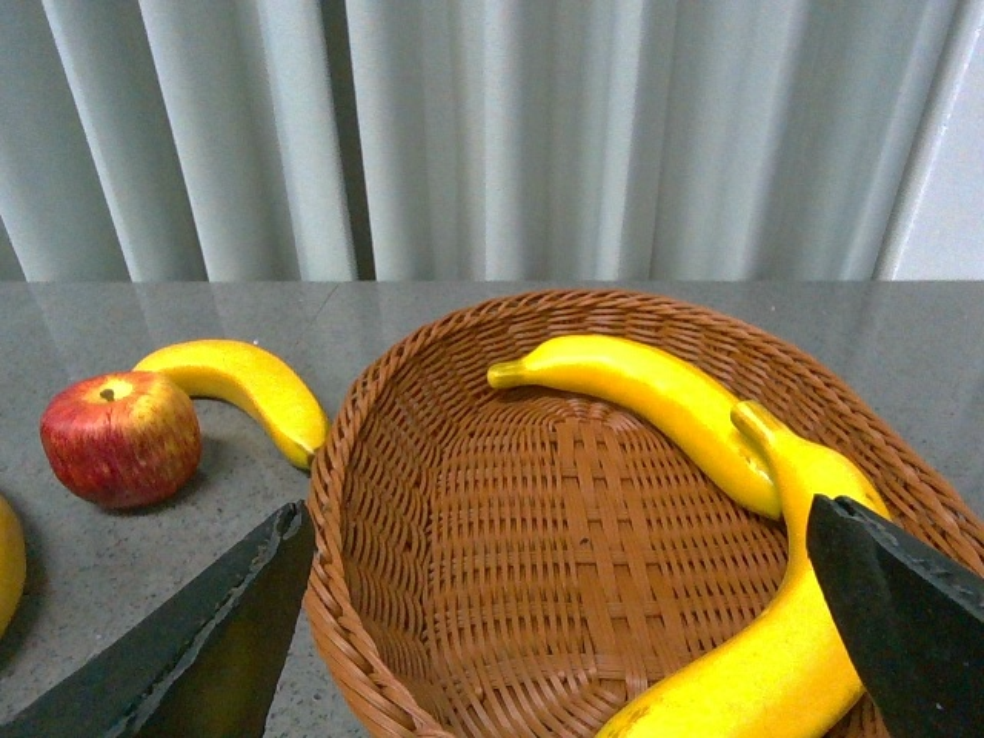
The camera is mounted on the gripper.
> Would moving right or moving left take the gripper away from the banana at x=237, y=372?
right
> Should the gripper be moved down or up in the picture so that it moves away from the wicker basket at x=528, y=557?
up
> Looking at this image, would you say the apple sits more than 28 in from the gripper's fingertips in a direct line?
no
